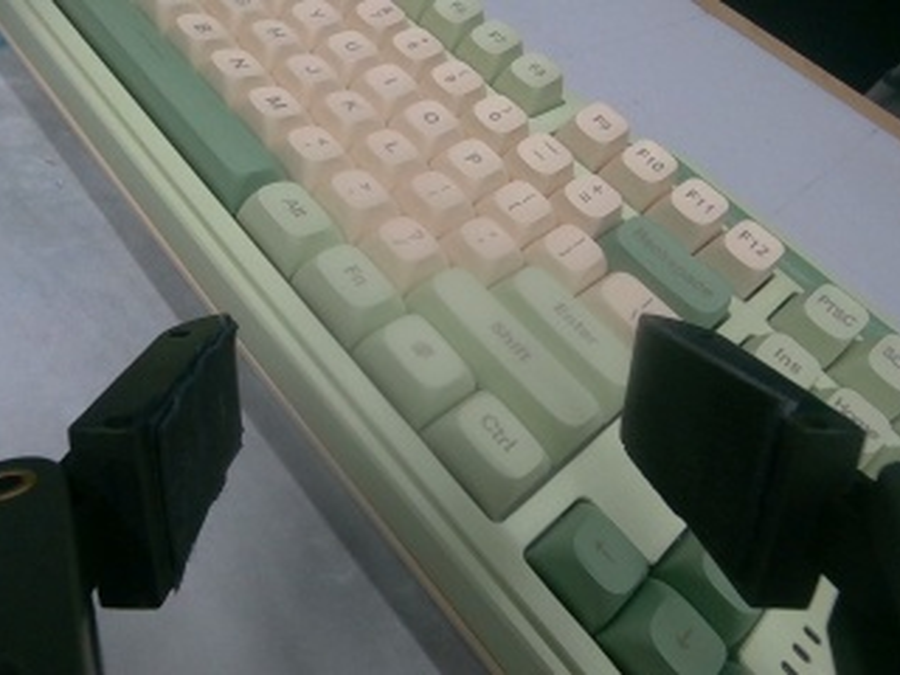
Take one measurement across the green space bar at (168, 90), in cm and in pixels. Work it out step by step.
Actual span: about 1.7 cm
Opposite edges: (146, 110), (193, 70)
Span in the image = sqrt((193 - 146)^2 + (110 - 70)^2) = 62 px
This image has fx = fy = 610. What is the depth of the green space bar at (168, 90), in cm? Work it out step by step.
Distance from the camera = focal length * actual span / span in the image = 610 * 1.7 / 62 = 16.7 cm
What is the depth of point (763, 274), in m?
0.17
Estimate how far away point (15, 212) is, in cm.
16.0
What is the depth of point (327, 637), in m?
0.12
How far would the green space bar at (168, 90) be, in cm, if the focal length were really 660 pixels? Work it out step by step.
Distance from the camera = focal length * actual span / span in the image = 660 * 1.7 / 62 = 18.1 cm
